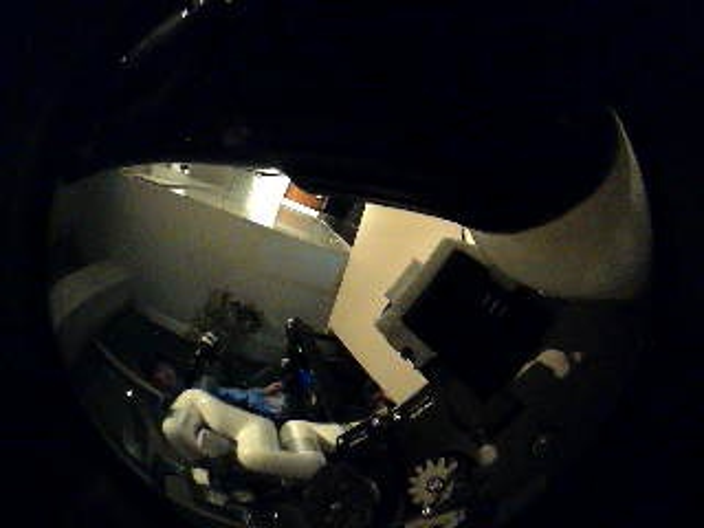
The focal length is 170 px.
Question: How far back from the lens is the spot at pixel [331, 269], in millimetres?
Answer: 2008 mm

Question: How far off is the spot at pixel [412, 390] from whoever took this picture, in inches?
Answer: 13.9 in

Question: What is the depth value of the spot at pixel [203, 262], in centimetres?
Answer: 150.2 cm

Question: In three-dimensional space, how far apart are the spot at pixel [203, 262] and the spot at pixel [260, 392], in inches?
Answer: 61.4 in

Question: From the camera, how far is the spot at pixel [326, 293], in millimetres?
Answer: 2092 mm

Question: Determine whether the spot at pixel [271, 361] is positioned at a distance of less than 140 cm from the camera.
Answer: no

